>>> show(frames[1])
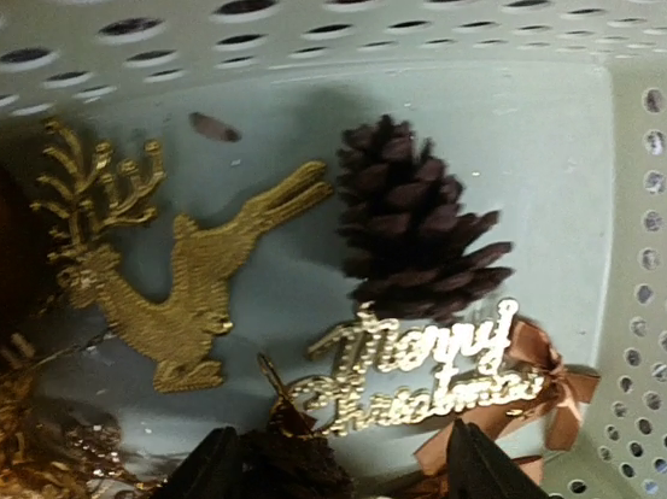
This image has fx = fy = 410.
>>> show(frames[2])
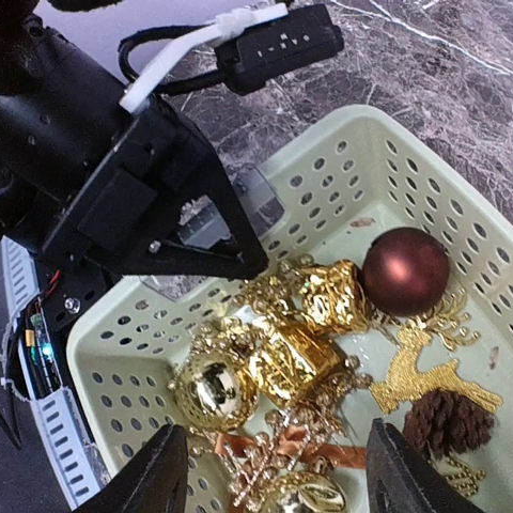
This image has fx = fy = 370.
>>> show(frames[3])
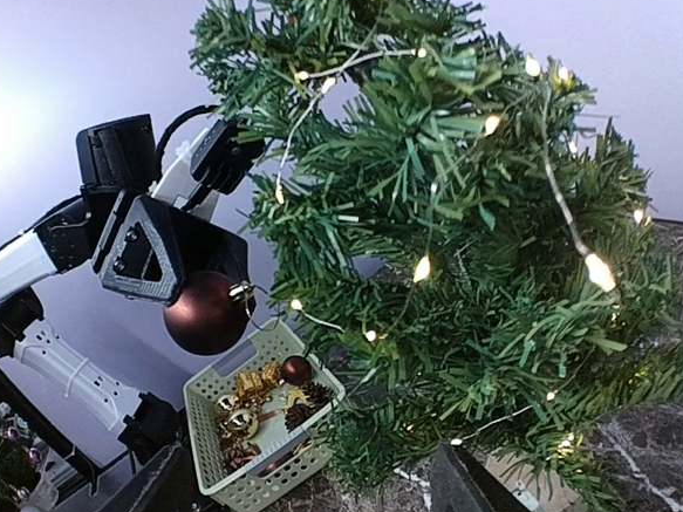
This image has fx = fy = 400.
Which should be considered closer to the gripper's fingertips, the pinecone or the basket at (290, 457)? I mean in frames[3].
basket

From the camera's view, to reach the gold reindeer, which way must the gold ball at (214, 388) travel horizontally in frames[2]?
right

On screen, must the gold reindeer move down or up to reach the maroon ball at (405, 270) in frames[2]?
up

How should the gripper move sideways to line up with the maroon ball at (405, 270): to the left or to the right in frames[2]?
right

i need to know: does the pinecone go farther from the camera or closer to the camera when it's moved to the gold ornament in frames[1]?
farther

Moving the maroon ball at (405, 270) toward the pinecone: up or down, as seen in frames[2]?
down

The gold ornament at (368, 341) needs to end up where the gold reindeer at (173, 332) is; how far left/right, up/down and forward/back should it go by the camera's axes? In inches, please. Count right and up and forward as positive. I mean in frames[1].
-2.1, +0.2, -0.7

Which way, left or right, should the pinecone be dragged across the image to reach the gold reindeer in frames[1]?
left

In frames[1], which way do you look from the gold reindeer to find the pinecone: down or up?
up

